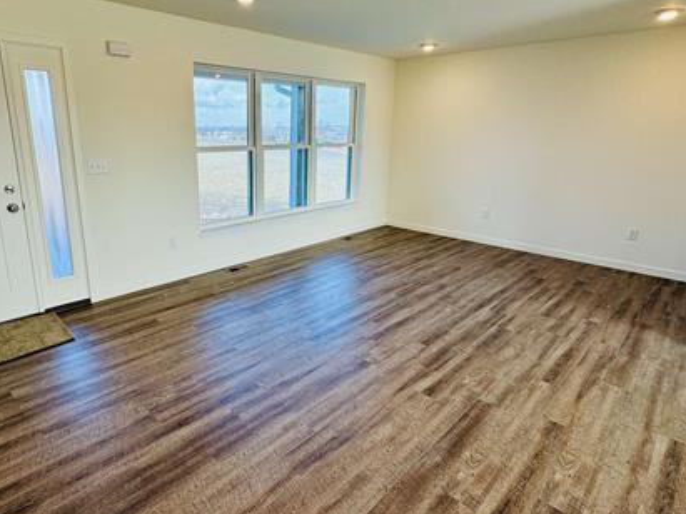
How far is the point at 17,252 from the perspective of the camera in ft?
9.60

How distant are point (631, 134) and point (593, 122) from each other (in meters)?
0.37

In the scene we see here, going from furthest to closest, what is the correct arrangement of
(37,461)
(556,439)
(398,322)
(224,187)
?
(224,187) → (398,322) → (556,439) → (37,461)

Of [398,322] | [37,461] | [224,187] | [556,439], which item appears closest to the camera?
[37,461]

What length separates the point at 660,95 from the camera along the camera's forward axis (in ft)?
15.0

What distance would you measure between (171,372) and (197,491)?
97 centimetres

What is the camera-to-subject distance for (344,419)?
2316mm

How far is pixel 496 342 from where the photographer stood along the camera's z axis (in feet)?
10.7

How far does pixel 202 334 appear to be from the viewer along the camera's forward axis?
308cm

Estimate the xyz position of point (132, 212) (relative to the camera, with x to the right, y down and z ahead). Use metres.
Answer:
(-1.92, -0.40, 3.58)

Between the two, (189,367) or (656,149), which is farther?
(656,149)

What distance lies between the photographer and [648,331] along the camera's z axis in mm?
3615

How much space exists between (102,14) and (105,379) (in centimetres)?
277

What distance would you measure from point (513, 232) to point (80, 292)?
5011mm

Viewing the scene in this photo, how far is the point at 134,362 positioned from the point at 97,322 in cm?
75

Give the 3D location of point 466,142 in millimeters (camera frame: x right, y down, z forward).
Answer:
(1582, -1533, 5832)

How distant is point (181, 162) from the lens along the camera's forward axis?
3840mm

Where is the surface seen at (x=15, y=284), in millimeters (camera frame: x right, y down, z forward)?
(-2542, 215, 2966)

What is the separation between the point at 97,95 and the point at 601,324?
174 inches

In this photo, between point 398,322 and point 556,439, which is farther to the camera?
point 398,322

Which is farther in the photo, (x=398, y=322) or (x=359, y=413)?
(x=398, y=322)

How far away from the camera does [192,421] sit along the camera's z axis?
2195 mm

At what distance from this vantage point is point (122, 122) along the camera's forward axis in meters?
3.32
